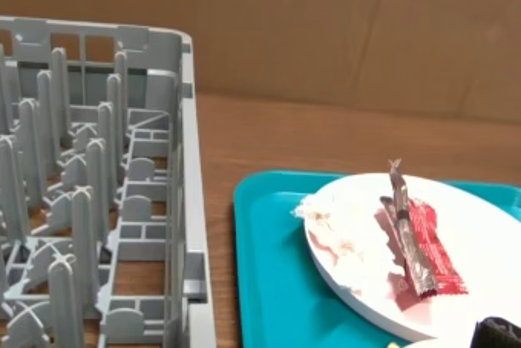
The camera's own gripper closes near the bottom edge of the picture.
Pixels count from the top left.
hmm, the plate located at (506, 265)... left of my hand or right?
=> Right.
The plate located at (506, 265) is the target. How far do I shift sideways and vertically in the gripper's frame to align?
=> 0.203 metres to the right, 0.161 metres down.
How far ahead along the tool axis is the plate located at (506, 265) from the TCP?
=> About 0.227 metres.
